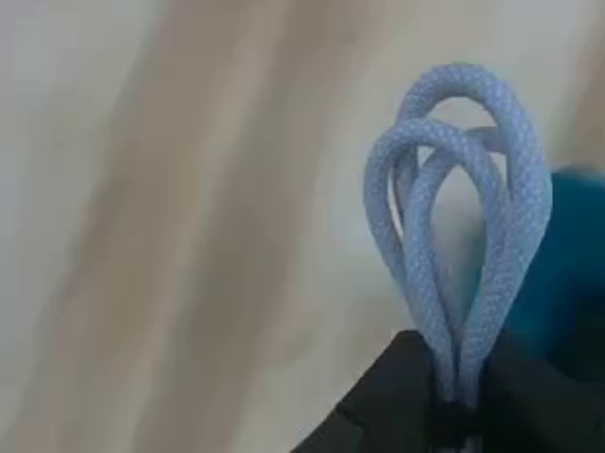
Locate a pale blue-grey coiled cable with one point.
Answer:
(460,185)

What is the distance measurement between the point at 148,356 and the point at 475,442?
184mm

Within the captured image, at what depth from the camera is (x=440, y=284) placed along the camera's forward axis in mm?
100

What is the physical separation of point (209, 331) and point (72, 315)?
0.051 metres

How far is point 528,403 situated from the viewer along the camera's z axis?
74mm

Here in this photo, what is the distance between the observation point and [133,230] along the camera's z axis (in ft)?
0.836

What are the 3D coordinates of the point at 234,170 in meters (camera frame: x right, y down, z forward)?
(-0.025, -0.022, 0.256)

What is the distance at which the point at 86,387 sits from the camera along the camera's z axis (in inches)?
10.00

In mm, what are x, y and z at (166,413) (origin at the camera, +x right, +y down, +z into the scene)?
(-52, 73, 254)

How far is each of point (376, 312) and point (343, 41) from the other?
0.359 feet

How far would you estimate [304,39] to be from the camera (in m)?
0.256

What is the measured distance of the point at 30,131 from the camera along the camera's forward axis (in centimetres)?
25.4

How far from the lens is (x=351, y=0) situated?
257 mm

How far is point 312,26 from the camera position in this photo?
256 millimetres

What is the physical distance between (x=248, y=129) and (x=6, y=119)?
0.290 feet
